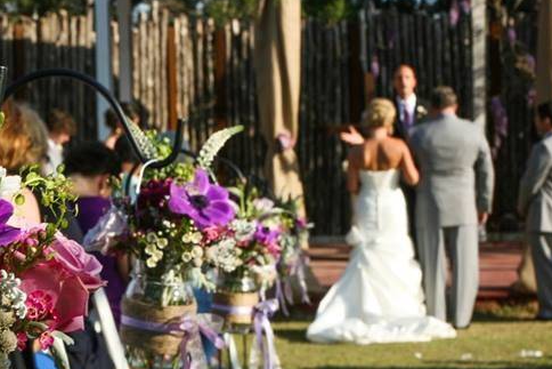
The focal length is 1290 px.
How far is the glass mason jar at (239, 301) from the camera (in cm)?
618.0
